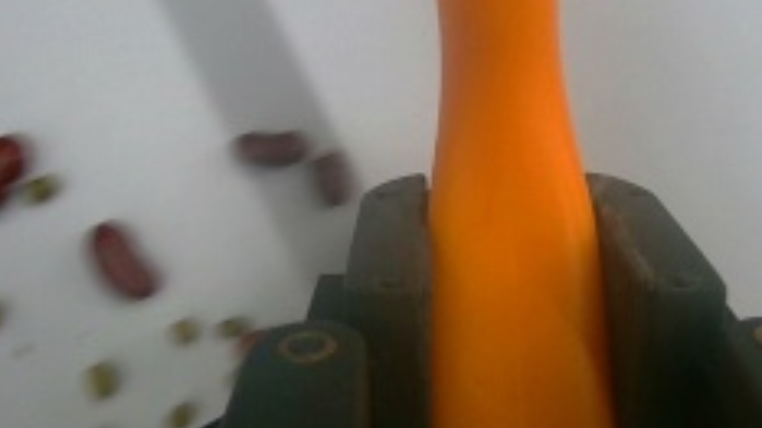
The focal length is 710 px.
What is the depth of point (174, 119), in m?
0.140
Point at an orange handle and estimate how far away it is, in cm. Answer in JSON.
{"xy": [502, 181], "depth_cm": 8.2}
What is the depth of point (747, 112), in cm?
18.0
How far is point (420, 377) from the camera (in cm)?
7.5
